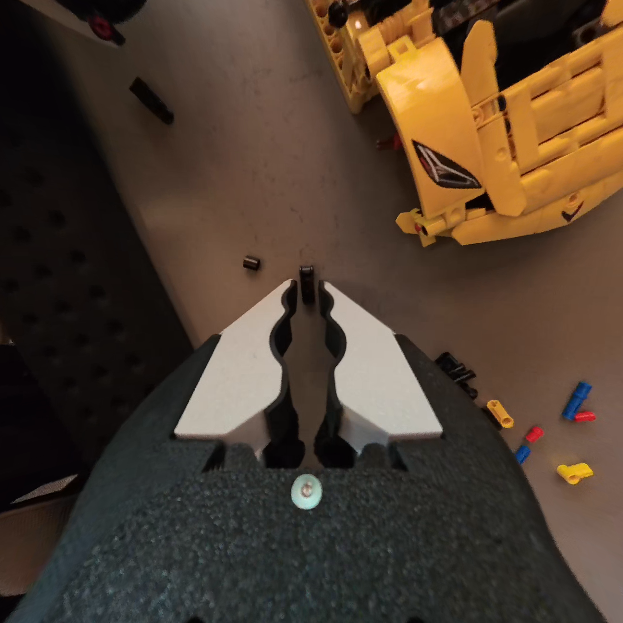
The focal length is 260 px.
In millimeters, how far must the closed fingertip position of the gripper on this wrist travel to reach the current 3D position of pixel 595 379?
180

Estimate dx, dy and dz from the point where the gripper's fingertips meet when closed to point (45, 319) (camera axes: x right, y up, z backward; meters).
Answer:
(-0.155, -0.020, -0.001)

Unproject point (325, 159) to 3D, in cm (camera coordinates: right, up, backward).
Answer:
(0.8, 8.3, -14.3)

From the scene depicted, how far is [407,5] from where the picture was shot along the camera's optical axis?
95 mm

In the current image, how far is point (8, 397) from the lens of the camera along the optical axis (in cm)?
16.1

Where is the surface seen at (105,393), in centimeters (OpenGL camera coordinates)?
(-12.7, -5.1, -16.2)

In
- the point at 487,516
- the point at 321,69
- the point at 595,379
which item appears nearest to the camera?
the point at 487,516

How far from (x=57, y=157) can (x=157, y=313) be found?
93 mm

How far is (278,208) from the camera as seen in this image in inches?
5.92

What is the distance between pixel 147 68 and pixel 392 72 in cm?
13.3

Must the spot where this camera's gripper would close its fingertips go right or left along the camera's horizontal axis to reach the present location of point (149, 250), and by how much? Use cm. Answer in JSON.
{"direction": "left", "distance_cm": 9.9}

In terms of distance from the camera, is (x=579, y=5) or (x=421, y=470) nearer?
(x=421, y=470)

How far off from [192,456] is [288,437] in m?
0.133

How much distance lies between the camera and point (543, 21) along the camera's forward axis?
0.299ft

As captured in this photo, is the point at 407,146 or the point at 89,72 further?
the point at 89,72

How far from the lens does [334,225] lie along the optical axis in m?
0.150

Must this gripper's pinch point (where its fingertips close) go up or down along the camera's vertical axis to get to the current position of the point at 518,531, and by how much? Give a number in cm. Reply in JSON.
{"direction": "down", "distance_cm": 5.5}

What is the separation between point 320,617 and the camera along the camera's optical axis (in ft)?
0.120

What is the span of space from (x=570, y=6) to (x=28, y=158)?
0.241m

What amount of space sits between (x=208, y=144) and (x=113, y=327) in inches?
4.64

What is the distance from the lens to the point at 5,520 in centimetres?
25.5

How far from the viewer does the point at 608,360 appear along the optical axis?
0.506 feet

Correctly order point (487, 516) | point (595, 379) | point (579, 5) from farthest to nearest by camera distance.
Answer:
point (595, 379) > point (579, 5) > point (487, 516)

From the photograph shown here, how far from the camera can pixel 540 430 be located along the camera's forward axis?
0.534 ft

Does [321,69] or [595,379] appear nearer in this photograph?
[321,69]

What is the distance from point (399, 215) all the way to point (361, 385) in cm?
10.2

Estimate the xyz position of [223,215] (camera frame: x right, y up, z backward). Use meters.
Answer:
(-0.051, 0.056, -0.153)
